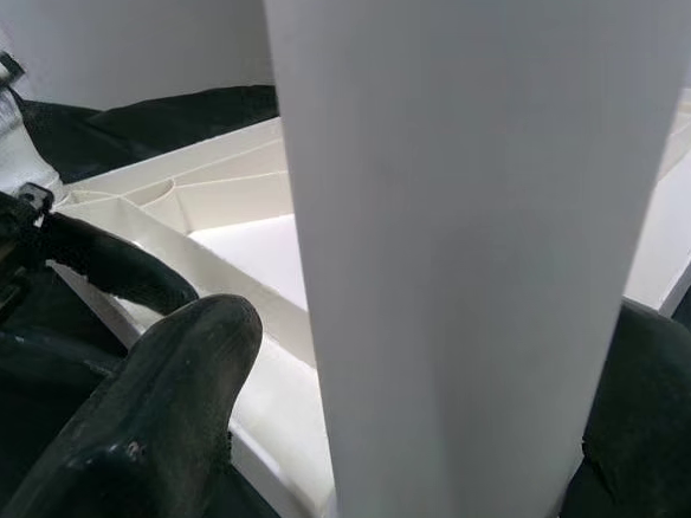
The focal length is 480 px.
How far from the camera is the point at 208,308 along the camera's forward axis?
8.3 cm

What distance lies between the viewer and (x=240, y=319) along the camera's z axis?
0.086 m

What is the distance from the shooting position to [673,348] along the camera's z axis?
0.064 metres

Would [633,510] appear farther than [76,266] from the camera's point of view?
No

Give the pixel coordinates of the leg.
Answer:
(475, 243)

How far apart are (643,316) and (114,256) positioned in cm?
20.6

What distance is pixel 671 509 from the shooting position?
60 millimetres

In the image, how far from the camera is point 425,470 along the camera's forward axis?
2.56 inches

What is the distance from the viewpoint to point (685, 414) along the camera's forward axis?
60 millimetres

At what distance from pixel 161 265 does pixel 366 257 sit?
181 mm

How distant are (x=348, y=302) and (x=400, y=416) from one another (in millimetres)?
17

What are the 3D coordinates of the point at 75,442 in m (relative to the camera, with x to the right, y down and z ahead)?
(-0.032, 0.022, 0.056)

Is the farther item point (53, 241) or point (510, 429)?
point (53, 241)

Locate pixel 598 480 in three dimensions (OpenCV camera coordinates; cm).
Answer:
(4.2, 3.7, 7.8)

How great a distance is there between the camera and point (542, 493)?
6.8 centimetres

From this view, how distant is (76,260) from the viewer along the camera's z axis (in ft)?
0.706
